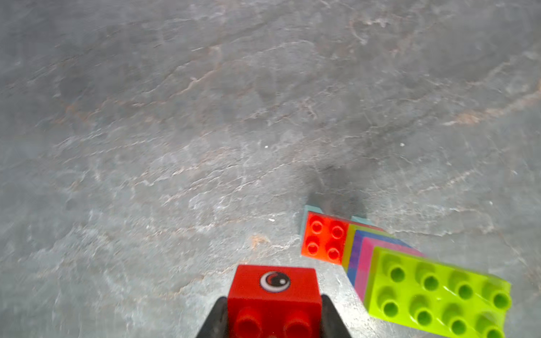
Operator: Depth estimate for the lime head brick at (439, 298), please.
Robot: Around 11.7 cm
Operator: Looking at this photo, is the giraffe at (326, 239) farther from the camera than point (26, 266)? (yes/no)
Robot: No
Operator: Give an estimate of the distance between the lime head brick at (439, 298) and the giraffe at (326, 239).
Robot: Around 8.3 cm
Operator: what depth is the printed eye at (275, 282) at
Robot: Around 8.8 cm
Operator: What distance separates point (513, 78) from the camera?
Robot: Around 23.1 cm
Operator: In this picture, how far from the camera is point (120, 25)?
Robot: Around 27.3 cm
